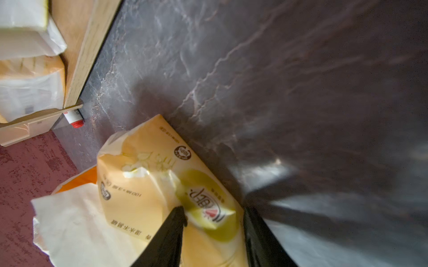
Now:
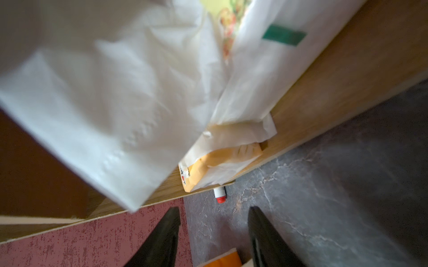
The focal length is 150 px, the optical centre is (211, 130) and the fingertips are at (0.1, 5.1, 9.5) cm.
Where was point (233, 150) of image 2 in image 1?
[9, 64]
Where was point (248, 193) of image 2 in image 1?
[95, 112]
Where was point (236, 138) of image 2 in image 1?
[8, 49]
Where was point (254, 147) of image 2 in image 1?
[48, 61]
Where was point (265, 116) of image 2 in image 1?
[46, 25]
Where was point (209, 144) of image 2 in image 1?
out of view
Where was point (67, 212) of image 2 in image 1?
out of view
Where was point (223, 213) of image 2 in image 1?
[88, 136]
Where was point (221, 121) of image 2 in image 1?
out of view
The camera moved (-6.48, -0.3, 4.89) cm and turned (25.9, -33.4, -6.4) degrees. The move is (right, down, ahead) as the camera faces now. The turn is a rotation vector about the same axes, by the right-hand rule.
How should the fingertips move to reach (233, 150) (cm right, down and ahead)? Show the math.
Same point in image 1: (9, 64)
Lens distortion: small
With the camera's turn undone = (9, 64) rotated by (-25.9, 33.4, 6.4) degrees = (164, 137)
Shift in x = 164 − 233 = -69 px
Pixels from centre = 164 − 211 = -47 px
Depth = (focal length × move right − pixels from centre × move ahead) / shift = (150 × (-6.48) − (-47) × 4.89) / (-69) = (-972 − (-229.83)) / (-69) = -742.17 / (-69) = 10.8 cm
Right of the camera = (x − centre x) × depth / focal length = (233 − 211) × 10.8 / 150 = 1.6 cm
Down from the camera = (y − centre y) × depth / focal length = (150 − 130) × 10.8 / 150 = 1.4 cm
Offset = (right, down, depth) − fingertips = (1.6, 1.4, 10.8) − (0.1, 5.1, 9.5) = (1.5, -3.7, 1.3) cm
Would closing now pinch that exact spot? no
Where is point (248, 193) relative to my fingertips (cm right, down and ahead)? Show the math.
Same point in image 1: (95, 112)
Lens distortion: small
With the camera's turn undone = (95, 112) rotated by (-25.9, 33.4, 6.4) degrees = (197, 174)
Shift in x = 197 − 248 = -51 px
Pixels from centre = 197 − 211 = -14 px
Depth = (focal length × move right − pixels from centre × move ahead) / shift = (150 × (-6.48) − (-14) × 4.89) / (-51) = (-972 − (-68.46)) / (-51) = -903.54 / (-51) = 17.7 cm
Right of the camera ≈ 4.4 cm
Down from the camera ≈ 6.9 cm
Offset = (right, down, depth) − fingertips = (4.4, 6.9, 17.7) − (0.1, 5.1, 9.5) = (4.3, 1.8, 8.2) cm
Would closing now pinch that exact spot? no
